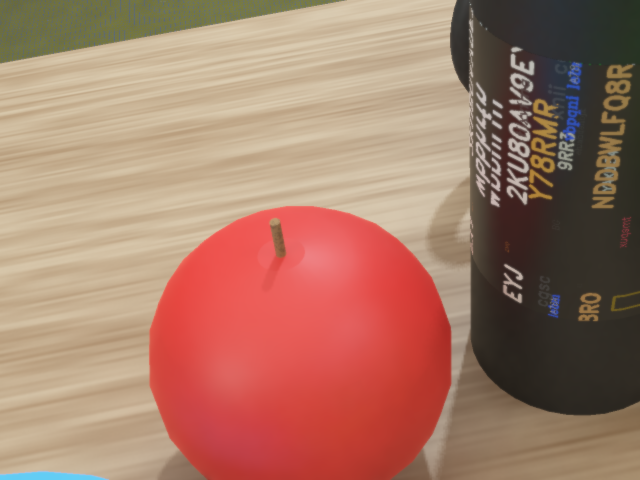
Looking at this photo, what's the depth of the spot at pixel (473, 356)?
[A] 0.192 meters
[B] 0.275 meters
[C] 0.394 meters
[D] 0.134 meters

[B] 0.275 meters

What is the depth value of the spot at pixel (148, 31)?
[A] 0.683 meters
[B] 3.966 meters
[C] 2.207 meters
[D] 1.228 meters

[C] 2.207 meters

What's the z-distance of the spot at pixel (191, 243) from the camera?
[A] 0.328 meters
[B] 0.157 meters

[A] 0.328 meters

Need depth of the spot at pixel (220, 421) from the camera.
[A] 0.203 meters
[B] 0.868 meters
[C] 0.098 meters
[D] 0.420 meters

[A] 0.203 meters

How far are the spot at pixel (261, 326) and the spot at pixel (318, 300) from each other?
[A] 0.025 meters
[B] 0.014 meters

[B] 0.014 meters

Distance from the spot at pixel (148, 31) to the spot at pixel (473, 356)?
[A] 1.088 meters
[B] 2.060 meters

[B] 2.060 meters

